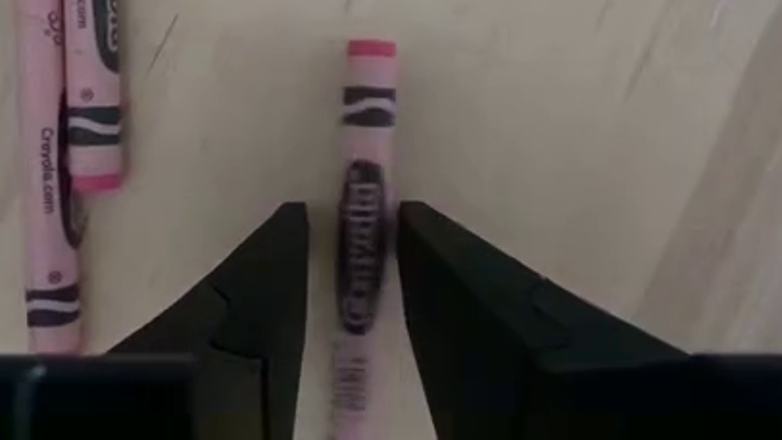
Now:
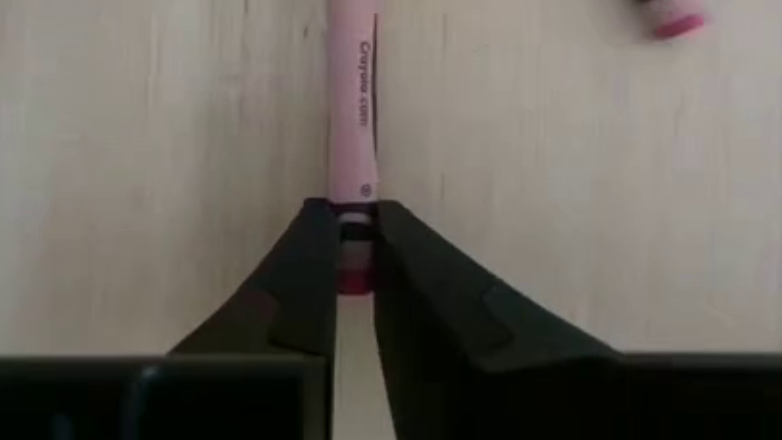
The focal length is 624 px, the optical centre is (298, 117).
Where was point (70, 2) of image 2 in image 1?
out of view
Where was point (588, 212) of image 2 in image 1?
hidden
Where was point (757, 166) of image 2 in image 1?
hidden
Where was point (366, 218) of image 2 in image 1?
on the gripper
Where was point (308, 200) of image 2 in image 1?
on the gripper
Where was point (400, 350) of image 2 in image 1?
on the gripper
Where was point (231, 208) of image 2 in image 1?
out of view
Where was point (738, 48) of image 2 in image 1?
hidden
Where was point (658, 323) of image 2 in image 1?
out of view
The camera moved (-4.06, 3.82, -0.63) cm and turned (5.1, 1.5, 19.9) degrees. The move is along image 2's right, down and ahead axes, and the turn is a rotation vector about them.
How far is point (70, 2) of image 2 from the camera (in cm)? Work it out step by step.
In image 1: out of view, so can't triangulate
Depth ≈ 10.8 cm
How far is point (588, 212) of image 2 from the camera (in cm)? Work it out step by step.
In image 1: hidden, so can't triangulate
Depth ≈ 10.9 cm
